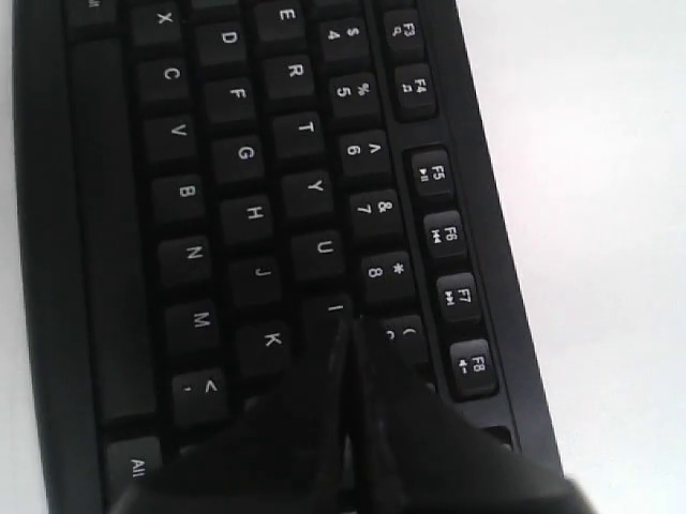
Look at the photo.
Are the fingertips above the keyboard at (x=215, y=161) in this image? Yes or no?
No
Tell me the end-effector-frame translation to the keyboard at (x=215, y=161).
Left by 3.8 centimeters, then up by 4.0 centimeters, then forward by 5.4 centimeters
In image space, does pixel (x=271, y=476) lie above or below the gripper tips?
Below
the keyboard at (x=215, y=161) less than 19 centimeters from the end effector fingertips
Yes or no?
Yes
